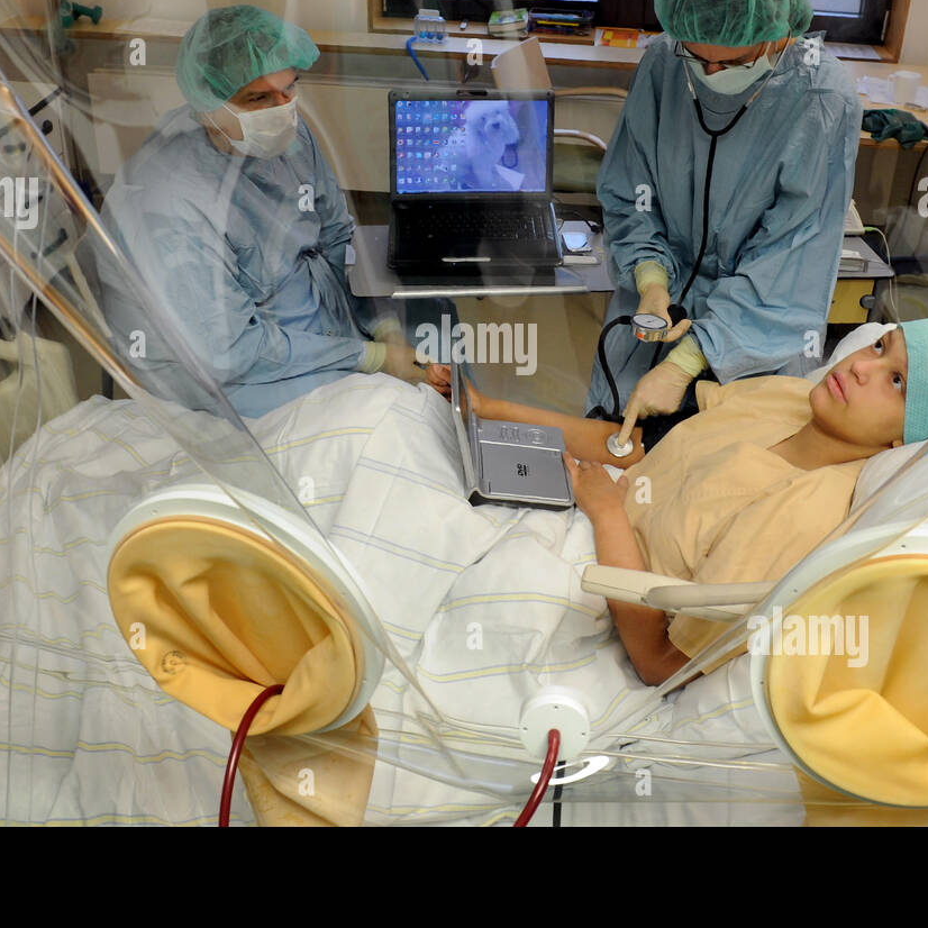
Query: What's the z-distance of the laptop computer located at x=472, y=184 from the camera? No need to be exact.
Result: About 232 cm
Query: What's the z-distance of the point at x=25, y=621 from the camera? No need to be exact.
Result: About 166 cm
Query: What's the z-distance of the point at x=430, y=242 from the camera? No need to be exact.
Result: About 227 cm
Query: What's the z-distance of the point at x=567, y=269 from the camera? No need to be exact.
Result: About 232 cm
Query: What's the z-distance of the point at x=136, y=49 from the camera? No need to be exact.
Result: About 204 cm
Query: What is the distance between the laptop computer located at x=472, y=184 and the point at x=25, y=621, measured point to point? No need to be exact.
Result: About 110 cm
